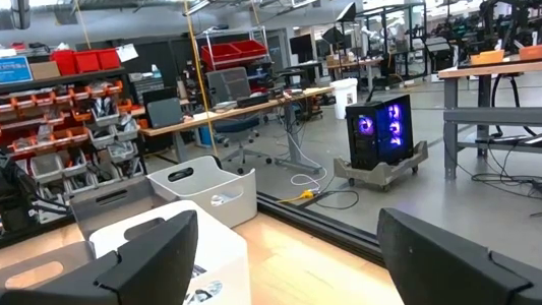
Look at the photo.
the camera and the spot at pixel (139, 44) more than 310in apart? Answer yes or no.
no
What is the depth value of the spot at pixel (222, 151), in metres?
3.654m
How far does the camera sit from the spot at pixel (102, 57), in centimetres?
208.9cm
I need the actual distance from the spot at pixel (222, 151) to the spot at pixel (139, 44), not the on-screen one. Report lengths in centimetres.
175.9cm
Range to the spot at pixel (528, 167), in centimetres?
243.0cm
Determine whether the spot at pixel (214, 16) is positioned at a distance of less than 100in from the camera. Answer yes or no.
no
